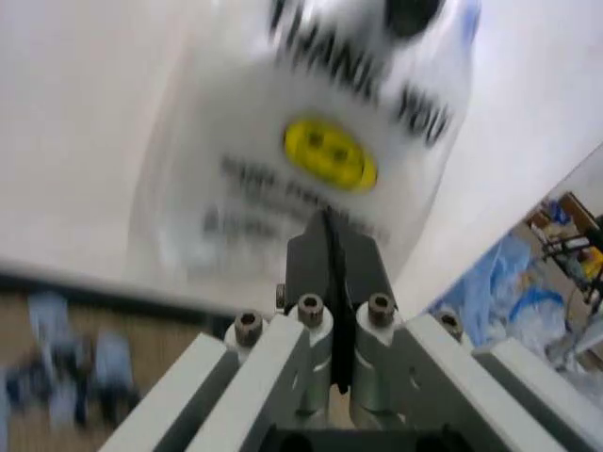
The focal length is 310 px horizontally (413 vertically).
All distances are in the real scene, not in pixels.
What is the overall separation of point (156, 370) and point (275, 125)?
0.37 metres

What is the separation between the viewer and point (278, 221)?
422 mm

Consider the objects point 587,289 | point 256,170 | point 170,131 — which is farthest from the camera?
point 587,289

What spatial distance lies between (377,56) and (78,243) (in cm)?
42.1

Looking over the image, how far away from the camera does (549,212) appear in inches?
123.75

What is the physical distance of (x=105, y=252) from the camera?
0.43 meters

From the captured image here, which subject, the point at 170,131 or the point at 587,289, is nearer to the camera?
the point at 170,131

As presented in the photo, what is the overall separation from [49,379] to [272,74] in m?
0.42

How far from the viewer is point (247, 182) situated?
373 mm

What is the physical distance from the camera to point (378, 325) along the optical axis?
88 millimetres

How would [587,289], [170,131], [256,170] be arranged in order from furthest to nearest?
[587,289] → [256,170] → [170,131]

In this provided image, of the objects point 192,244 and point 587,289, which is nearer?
point 192,244

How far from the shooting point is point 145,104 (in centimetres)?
32.9

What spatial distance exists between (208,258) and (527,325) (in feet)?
3.07

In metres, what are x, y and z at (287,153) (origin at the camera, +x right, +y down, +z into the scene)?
(-0.014, -0.067, 0.362)

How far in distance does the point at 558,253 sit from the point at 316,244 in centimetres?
381.8

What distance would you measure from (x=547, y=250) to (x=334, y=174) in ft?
11.76

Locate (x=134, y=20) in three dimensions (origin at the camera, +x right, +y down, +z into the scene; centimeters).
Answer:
(-15.6, -14.8, 28.5)

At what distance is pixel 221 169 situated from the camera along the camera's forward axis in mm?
351

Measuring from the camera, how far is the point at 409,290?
27.17 inches

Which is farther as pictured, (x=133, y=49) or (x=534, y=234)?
(x=534, y=234)

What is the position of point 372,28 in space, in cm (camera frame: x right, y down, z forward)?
(7.0, -14.4, 29.2)

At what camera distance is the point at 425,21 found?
303 millimetres
